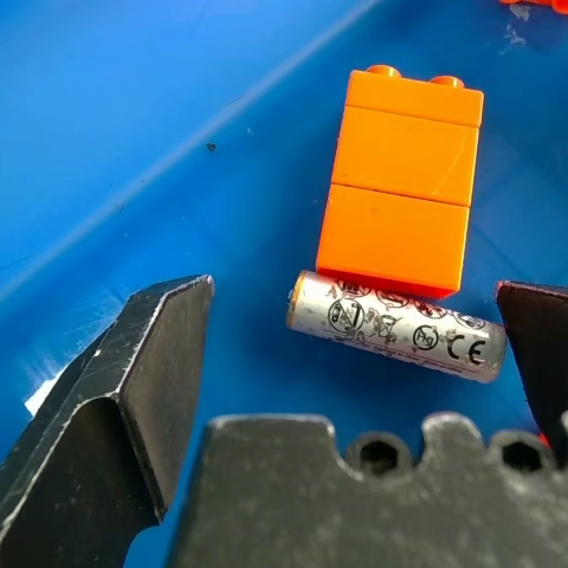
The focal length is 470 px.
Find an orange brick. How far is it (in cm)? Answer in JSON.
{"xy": [401, 184], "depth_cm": 10.2}
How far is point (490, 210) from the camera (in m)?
0.117
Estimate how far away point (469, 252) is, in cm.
11.4
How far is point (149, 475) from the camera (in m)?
0.066
